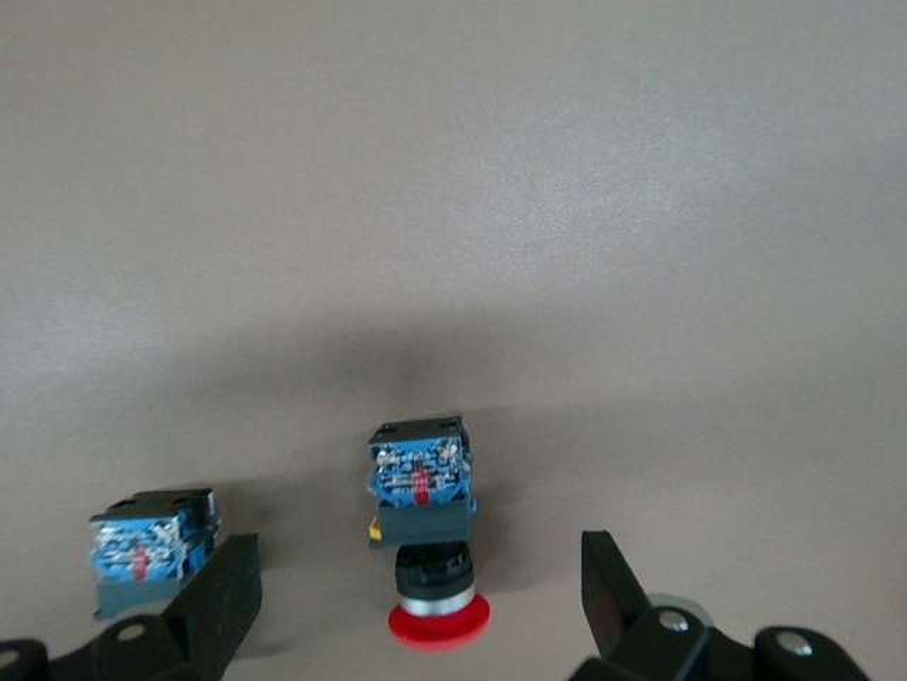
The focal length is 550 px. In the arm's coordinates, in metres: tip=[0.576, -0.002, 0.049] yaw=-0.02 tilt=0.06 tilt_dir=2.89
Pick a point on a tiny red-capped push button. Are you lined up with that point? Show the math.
Tiny red-capped push button: pixel (424, 532)
Where the gripper would land: (431, 499)
Error right in the image ≈ -0.003 m
Error up in the image ≈ -0.012 m
Image right, in the arm's axes = (cos(yaw), sin(yaw)) = (cos(-0.02), sin(-0.02)) = (1.000, -0.020)
Image up, in the arm's axes = (-sin(yaw), cos(yaw)) = (0.020, 1.000)
Move = error right × image right + error up × image up = -0.003 × (1.000, -0.020) + (-0.012) × (0.020, 1.000) = (-0.003, -0.012) m
New position = tip + move = (0.576, -0.002) + (-0.003, -0.012) = (0.573, -0.014) m
Distance to move = √((-0.003)² + (-0.012)²) = 0.012 m
Lined up (within 0.02 m)? 0.012 < 0.02, so yes
